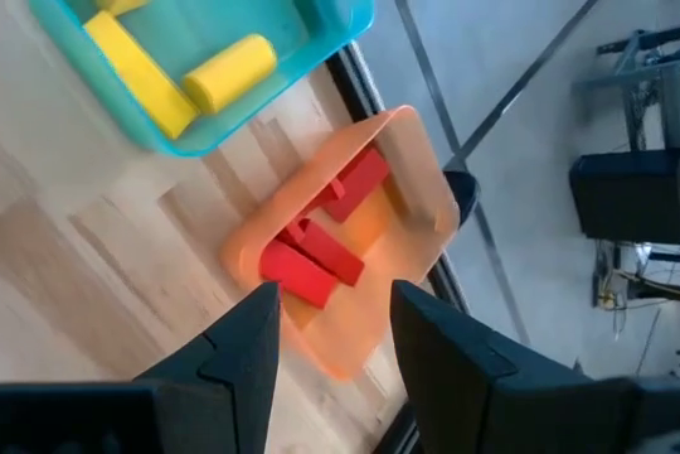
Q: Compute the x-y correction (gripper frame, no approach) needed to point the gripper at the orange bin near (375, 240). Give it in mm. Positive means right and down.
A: 61, 93
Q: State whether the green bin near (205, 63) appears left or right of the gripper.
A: left
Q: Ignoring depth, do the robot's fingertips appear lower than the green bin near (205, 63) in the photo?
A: yes
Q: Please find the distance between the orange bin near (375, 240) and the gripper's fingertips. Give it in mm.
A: 292
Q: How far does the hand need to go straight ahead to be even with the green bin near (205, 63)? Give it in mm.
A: 180
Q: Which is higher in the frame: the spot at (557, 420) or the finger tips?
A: the finger tips
